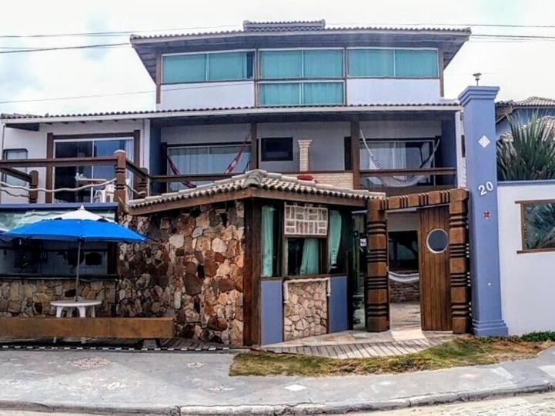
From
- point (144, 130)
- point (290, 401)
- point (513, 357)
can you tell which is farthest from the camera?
point (144, 130)

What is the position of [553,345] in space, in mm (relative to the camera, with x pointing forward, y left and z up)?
(9428, -4783, -2384)

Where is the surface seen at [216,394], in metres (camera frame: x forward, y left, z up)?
(7.02, 0.78, -2.39)

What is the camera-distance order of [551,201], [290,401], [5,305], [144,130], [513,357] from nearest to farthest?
[290,401] → [513,357] → [551,201] → [5,305] → [144,130]

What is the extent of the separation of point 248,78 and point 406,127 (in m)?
5.54

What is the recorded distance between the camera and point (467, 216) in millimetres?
10496

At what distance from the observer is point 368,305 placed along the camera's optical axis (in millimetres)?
11595

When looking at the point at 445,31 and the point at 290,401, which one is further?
the point at 445,31

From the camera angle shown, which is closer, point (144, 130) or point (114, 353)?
point (114, 353)

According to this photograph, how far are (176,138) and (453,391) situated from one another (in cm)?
1349

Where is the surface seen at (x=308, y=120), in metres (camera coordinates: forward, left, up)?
(17.41, -0.98, 2.79)

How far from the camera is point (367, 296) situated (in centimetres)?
1170

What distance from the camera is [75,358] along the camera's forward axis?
359 inches

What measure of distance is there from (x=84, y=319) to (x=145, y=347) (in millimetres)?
1197

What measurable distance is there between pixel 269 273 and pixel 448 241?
3.66 m

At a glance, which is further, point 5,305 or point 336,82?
point 336,82

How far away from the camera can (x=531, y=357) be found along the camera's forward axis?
8648mm

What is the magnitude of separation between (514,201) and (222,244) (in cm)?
559

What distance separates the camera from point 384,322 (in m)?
11.4

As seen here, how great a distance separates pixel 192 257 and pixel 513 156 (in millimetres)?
8489

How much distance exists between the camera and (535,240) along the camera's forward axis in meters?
10.3

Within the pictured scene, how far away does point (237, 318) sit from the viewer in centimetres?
995

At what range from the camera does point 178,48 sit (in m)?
18.9
